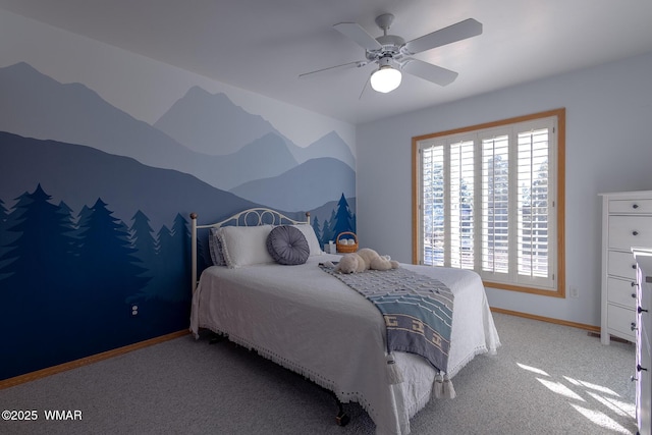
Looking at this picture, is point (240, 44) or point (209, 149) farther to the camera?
point (209, 149)

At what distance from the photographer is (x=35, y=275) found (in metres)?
2.22

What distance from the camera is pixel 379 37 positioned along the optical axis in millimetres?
2211

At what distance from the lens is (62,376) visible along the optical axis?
7.26 feet

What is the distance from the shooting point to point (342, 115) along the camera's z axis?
4383 mm

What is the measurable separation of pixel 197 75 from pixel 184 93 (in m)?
0.24

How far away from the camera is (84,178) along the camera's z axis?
2.44 meters

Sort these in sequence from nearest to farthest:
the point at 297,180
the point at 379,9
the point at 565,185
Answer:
1. the point at 379,9
2. the point at 565,185
3. the point at 297,180

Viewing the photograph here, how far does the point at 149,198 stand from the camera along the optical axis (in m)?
2.78

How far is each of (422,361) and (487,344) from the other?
1.11 meters

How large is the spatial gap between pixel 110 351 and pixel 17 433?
0.90 metres

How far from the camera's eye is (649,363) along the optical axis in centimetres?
115

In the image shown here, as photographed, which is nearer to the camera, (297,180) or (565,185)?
(565,185)

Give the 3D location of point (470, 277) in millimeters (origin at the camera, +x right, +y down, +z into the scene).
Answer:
(1102, 460, 2342)

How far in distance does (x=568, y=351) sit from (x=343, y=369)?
6.98 ft

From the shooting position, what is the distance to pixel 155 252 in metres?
2.81

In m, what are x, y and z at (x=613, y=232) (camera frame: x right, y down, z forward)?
(2.46, 0.13, 2.62)

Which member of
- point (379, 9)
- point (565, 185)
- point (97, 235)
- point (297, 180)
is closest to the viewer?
point (379, 9)

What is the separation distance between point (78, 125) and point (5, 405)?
1952mm

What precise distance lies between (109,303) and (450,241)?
12.0 ft

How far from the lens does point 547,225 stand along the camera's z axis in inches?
126

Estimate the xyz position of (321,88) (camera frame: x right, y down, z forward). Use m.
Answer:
(-0.05, -1.43, 3.38)

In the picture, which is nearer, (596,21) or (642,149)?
(596,21)
